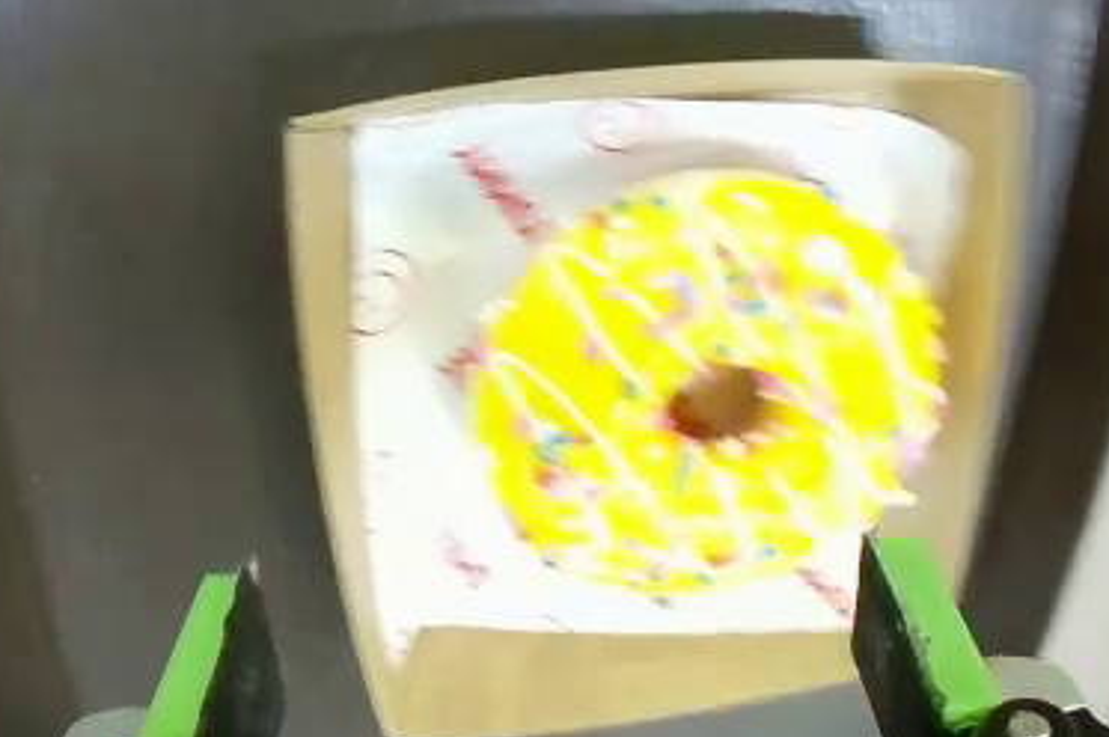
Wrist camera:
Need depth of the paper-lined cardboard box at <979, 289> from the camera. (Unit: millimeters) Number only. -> 208
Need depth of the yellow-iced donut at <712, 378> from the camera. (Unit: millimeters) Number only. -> 198
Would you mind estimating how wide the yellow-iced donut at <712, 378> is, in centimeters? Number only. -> 9.0
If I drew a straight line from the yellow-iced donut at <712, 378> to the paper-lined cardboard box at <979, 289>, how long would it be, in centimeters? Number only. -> 6.0
